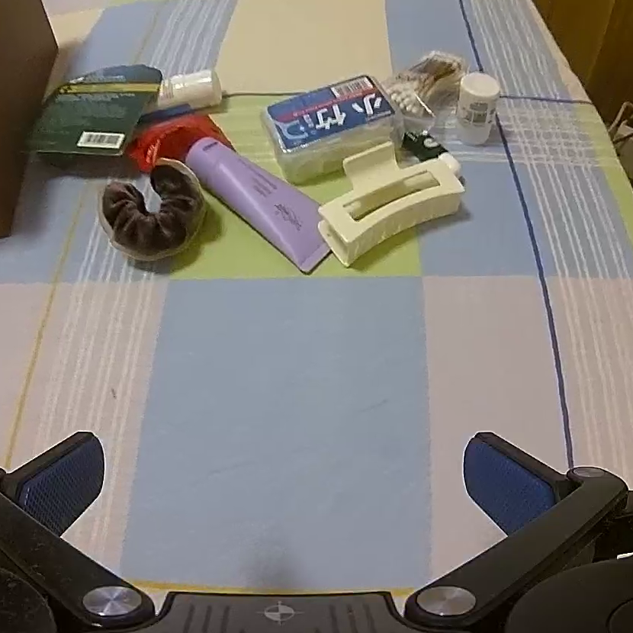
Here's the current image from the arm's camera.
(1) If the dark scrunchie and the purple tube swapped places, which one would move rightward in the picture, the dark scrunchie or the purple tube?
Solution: the dark scrunchie
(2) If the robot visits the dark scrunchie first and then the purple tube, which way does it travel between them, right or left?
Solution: right
